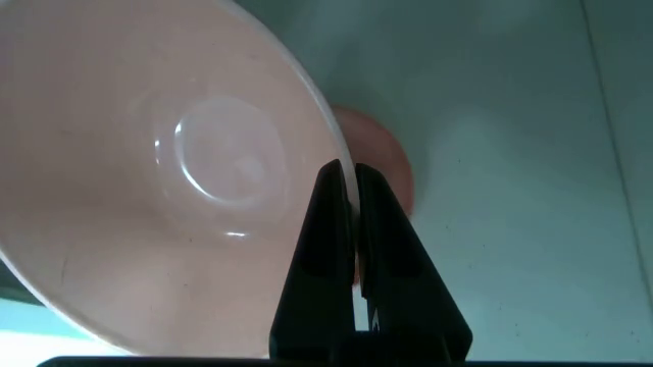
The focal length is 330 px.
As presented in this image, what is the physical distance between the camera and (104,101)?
0.490 feet

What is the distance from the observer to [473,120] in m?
0.28

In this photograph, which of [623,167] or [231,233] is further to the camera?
[623,167]

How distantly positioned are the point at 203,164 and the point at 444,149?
0.20 m

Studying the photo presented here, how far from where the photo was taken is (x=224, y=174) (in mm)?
165

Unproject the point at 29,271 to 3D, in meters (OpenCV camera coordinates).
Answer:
(-0.127, 0.037, 0.140)

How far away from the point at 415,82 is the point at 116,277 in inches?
10.29

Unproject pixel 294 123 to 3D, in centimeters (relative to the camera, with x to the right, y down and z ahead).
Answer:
(-1.4, -2.5, 13.7)

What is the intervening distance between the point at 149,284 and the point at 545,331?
233 mm

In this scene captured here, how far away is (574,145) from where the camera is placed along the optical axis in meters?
0.27

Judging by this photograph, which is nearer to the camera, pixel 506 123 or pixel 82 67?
pixel 82 67

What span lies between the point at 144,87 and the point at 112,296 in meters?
0.10

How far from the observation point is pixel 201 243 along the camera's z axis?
0.17 metres

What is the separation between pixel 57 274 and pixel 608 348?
30.0 centimetres

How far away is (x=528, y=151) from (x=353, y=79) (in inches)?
6.13

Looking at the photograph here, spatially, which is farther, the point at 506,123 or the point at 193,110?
the point at 506,123

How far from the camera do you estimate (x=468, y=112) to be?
0.940 ft

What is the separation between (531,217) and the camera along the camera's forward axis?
0.806ft

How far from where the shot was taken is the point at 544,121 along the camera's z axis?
27.4 centimetres

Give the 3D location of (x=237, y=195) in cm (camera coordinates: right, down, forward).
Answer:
(-4.5, 0.5, 16.7)

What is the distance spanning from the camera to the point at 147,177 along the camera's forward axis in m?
0.17
